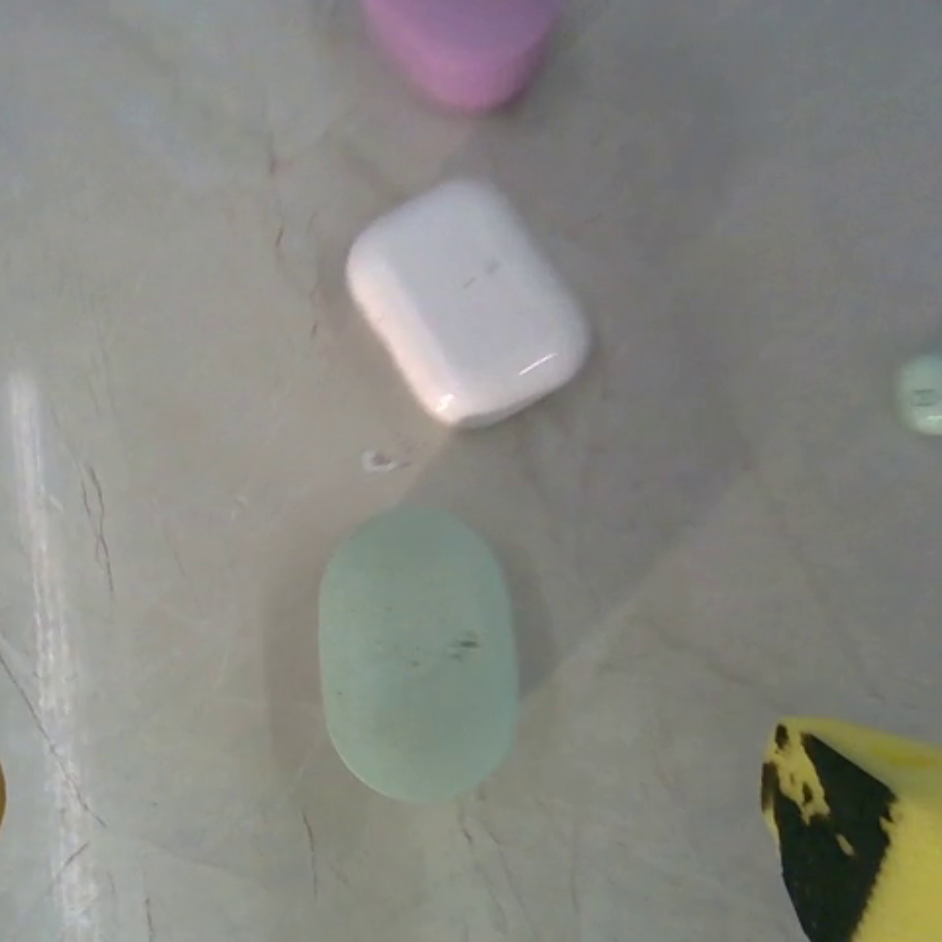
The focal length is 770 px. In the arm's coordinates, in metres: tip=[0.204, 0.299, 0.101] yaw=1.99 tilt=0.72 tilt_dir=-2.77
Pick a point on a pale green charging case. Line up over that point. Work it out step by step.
Pale green charging case: at (417, 652)
Going straight down, the gripper lands at: (366, 731)
Error right in the picture ≈ 0.010 m
Error up in the picture ≈ 0.016 m
Picture right, in the arm's axes = (cos(yaw), sin(yaw)) = (cos(1.99), sin(1.99)) = (-0.407, 0.913)
Picture up, in the arm's axes = (-sin(yaw), cos(yaw)) = (-0.913, -0.407)
Move = error right × picture right + error up × picture up = 0.010 × (-0.407, 0.913) + 0.016 × (-0.913, -0.407) = (-0.019, 0.003) m
New position = tip + move = (0.204, 0.299) + (-0.019, 0.003) = (0.185, 0.302) m
Distance to move = √((-0.019)² + 0.003²) = 0.019 m
Lined up already (within 0.02 m)? 0.019 < 0.02, so yes
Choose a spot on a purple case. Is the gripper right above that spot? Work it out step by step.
Purple case: at (460, 44)
Going straight down, the gripper lands at: (366, 731)
Error right in the picture ≈ 0.024 m
Error up in the picture ≈ 0.164 m
Picture right, in the arm's axes = (cos(yaw), sin(yaw)) = (cos(1.99), sin(1.99)) = (-0.407, 0.913)
Picture up, in the arm's axes = (-sin(yaw), cos(yaw)) = (-0.913, -0.407)
Move = error right × picture right + error up × picture up = 0.024 × (-0.407, 0.913) + 0.164 × (-0.913, -0.407) = (-0.160, -0.045) m
New position = tip + move = (0.204, 0.299) + (-0.160, -0.045) = (0.044, 0.254) m
Distance to move = √((-0.160)² + (-0.045)²) = 0.166 m
Lined up (within 0.02 m)? 0.166 ≥ 0.02, so no
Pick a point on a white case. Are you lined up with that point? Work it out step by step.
White case: at (468, 299)
Going straight down, the gripper lands at: (366, 731)
Error right in the picture ≈ 0.024 m
Error up in the picture ≈ 0.095 m
Picture right, in the arm's axes = (cos(yaw), sin(yaw)) = (cos(1.99), sin(1.99)) = (-0.407, 0.913)
Picture up, in the arm's axes = (-sin(yaw), cos(yaw)) = (-0.913, -0.407)
Move = error right × picture right + error up × picture up = 0.024 × (-0.407, 0.913) + 0.095 × (-0.913, -0.407) = (-0.097, -0.017) m
New position = tip + move = (0.204, 0.299) + (-0.097, -0.017) = (0.107, 0.282) m
Distance to move = √((-0.097)² + (-0.017)²) = 0.098 m
Lined up (within 0.02 m)? 0.098 ≥ 0.02, so no
